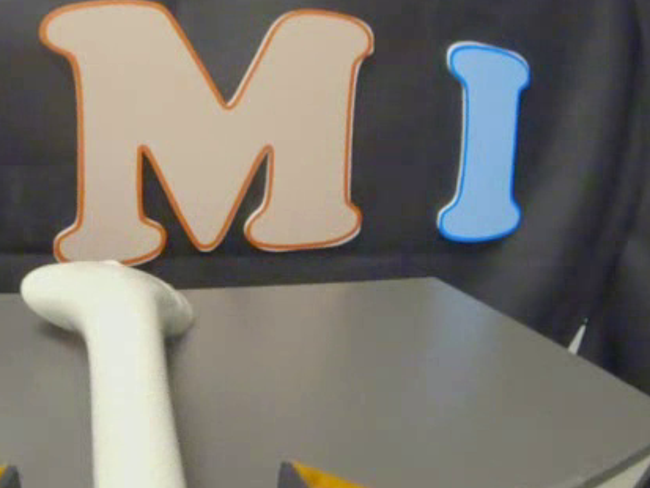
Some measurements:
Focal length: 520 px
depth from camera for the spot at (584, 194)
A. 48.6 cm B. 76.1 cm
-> B. 76.1 cm
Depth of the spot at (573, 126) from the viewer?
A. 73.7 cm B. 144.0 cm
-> A. 73.7 cm
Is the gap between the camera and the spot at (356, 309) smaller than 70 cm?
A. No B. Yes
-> B. Yes
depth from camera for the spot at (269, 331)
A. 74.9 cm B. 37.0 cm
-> B. 37.0 cm
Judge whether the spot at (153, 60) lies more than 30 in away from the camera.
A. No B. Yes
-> A. No
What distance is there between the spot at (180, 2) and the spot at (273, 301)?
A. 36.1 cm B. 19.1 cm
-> A. 36.1 cm
